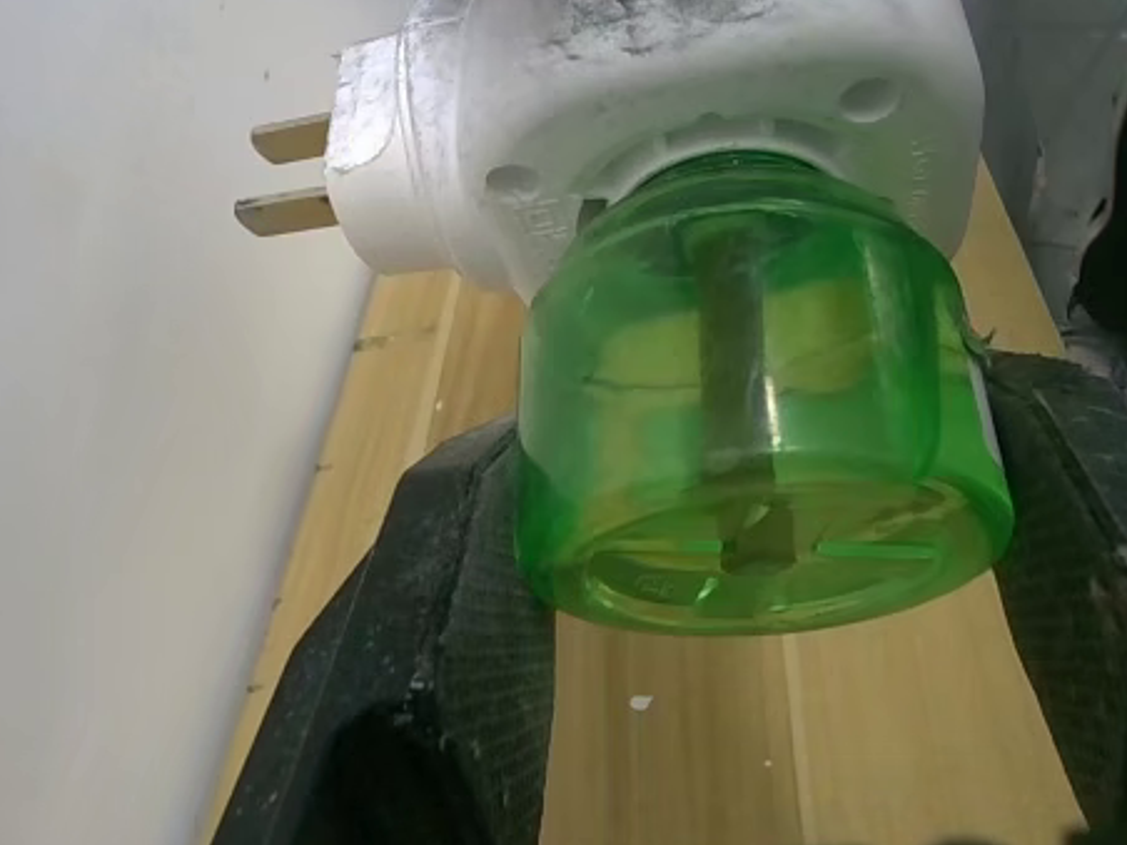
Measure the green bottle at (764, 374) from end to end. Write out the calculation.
Physical span ~ 4.5 cm
Edge pixels: (764, 155), (764, 631)
Span in the image = 631 - 155 = 476 px
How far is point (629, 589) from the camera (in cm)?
8.4
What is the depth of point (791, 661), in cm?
25.7
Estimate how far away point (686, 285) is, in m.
0.078
